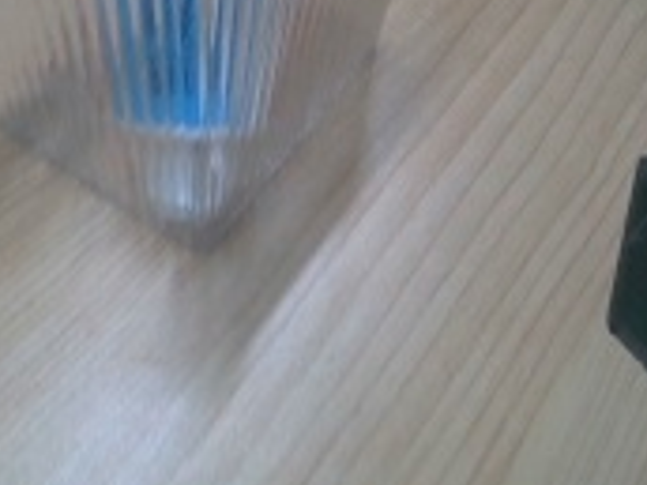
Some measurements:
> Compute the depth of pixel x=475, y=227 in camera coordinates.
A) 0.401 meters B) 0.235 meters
B)
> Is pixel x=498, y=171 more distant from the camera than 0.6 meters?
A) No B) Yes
A)
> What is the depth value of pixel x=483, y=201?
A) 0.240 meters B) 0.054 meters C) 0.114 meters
A)
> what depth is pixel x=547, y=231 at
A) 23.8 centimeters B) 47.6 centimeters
A)
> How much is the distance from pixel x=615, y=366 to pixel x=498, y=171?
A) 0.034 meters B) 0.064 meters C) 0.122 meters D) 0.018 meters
B)
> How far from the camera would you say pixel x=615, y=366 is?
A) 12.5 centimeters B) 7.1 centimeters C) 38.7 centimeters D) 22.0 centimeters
D)
